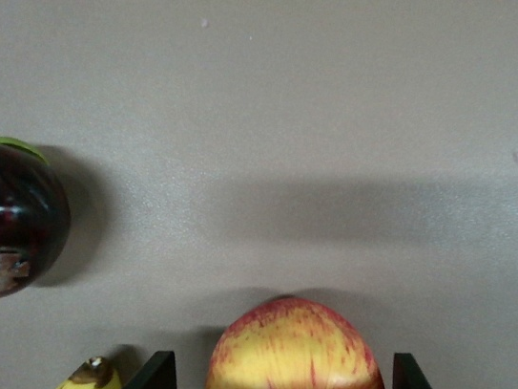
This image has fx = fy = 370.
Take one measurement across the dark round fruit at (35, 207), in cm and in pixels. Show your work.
True size ≈ 5.2 cm
Edge pixels: (35, 149), (35, 280)
Apparent size = 280 - 149 = 131 px
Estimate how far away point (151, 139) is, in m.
0.168
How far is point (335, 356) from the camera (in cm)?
12.1
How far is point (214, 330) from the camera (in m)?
0.177
